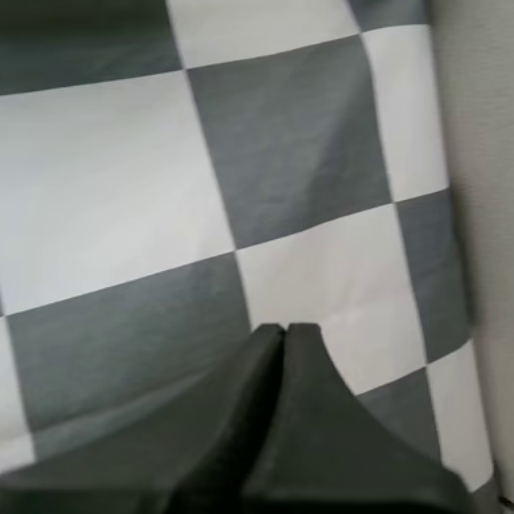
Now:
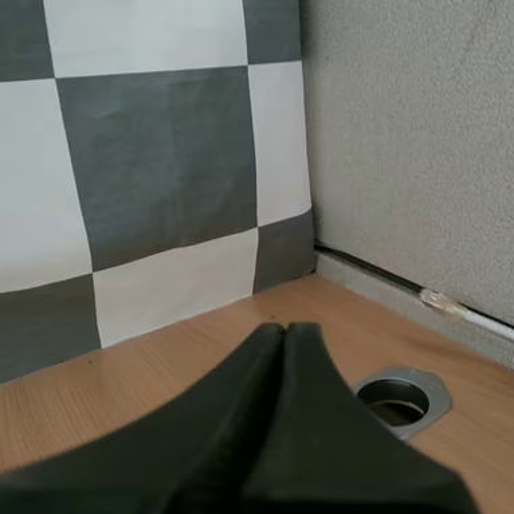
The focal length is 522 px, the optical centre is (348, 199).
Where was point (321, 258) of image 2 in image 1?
[507, 512]
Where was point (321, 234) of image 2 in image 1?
[505, 490]
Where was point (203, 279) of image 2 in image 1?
out of view
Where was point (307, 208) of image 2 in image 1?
[491, 471]
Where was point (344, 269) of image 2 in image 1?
out of view
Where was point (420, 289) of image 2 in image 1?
out of view
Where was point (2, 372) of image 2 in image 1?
out of view
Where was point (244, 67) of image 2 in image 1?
[424, 368]
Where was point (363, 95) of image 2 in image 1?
out of view
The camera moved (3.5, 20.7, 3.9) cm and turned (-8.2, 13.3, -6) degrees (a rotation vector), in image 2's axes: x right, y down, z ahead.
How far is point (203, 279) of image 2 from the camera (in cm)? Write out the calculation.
Same point in image 1: out of view, so can't triangulate
Depth ≈ 50.6 cm
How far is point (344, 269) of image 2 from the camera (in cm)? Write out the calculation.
Same point in image 1: out of view, so can't triangulate
Depth ≈ 57.3 cm
